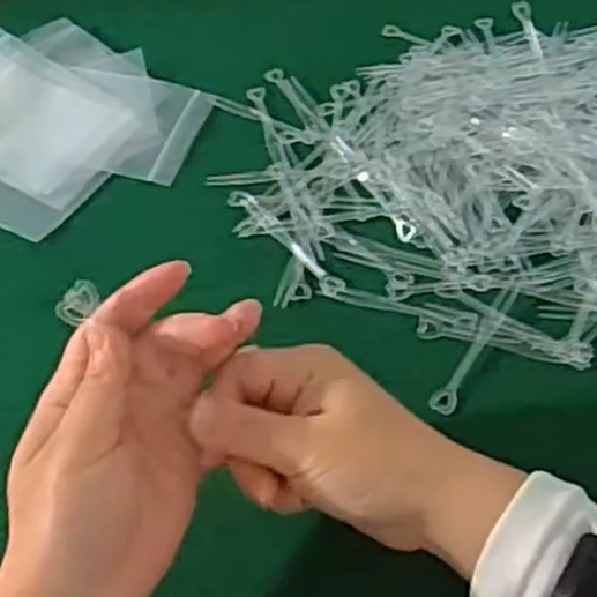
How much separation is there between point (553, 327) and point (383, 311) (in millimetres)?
88

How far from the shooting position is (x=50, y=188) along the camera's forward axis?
0.54m

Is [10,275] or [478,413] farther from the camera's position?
[10,275]

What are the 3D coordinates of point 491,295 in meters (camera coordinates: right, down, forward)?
(0.102, -0.002, 0.469)

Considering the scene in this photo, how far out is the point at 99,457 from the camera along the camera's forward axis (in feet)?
1.09

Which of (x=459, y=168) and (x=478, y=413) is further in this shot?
(x=459, y=168)

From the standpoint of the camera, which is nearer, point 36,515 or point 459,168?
point 36,515

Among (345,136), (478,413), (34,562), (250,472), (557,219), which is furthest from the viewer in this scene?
(345,136)

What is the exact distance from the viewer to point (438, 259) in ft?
1.60

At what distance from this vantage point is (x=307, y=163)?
0.54m

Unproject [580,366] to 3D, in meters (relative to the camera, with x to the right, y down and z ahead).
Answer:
(0.140, 0.034, 0.441)

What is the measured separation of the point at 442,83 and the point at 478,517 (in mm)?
300

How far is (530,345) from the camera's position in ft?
1.47

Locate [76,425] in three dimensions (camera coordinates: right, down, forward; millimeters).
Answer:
(-82, 47, 337)

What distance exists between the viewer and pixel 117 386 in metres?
0.35

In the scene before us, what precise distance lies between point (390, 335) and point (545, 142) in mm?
153

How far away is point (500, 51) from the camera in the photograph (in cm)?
57.1

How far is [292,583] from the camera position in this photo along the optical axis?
0.51 m

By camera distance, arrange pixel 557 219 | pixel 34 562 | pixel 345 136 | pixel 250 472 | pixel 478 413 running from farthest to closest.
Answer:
pixel 345 136 → pixel 557 219 → pixel 478 413 → pixel 250 472 → pixel 34 562

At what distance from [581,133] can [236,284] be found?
218mm

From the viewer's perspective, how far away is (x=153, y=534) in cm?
35.6

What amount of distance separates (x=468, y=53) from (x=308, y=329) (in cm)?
23.0

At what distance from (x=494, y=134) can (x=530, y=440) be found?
189 mm
